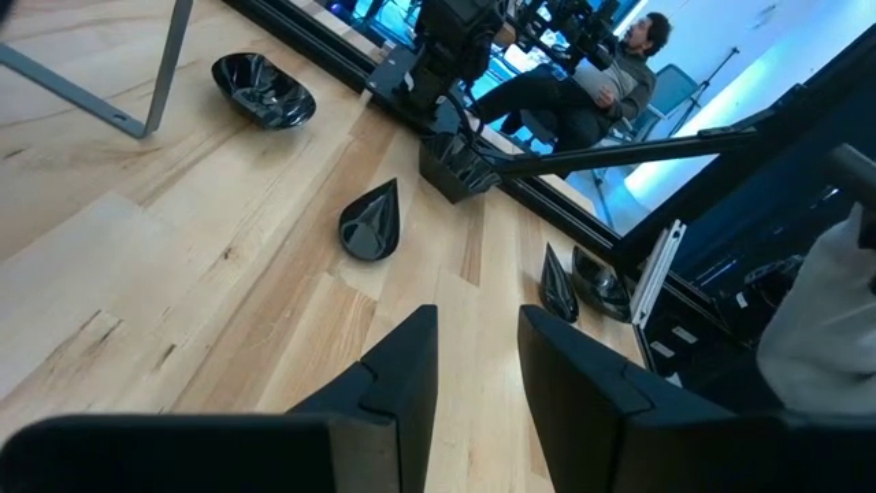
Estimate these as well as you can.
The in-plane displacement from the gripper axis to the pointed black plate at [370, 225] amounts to 7 cm left and 4 cm down.
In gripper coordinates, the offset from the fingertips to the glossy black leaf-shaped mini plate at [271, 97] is 16 cm left, 5 cm up and 31 cm forward.
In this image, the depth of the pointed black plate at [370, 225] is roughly 35 cm.
